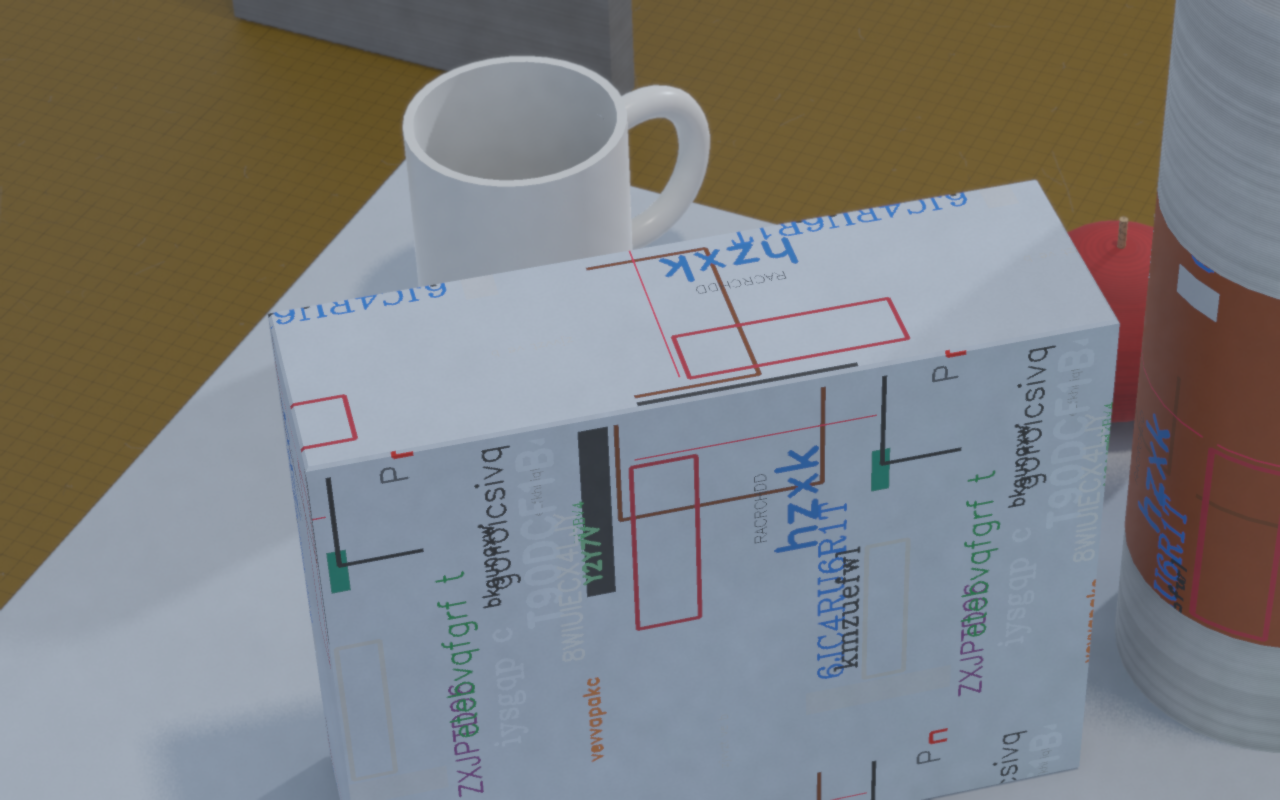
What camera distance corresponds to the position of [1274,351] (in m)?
0.75

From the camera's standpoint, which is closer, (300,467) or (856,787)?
(300,467)

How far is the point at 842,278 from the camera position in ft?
2.45

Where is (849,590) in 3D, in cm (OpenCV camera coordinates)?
(5.2, 4.8, 76.8)

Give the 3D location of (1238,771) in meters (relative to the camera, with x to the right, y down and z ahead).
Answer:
(0.162, 0.101, 0.831)

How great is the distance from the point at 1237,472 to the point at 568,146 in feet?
0.91

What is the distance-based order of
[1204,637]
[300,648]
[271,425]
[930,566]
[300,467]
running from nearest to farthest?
[300,467] < [930,566] < [1204,637] < [300,648] < [271,425]

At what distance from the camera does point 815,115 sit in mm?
2409

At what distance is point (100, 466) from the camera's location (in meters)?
2.12

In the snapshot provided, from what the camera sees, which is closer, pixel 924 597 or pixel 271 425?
pixel 924 597

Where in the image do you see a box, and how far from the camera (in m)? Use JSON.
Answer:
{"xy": [711, 513], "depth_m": 0.740}

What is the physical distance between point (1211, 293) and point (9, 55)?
1891mm

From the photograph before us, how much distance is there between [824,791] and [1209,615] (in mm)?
112

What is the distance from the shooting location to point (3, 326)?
7.348ft

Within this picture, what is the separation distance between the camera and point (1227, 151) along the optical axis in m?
0.72

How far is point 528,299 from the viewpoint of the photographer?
2.444 feet

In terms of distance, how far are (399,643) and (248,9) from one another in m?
1.84

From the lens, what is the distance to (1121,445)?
934 mm
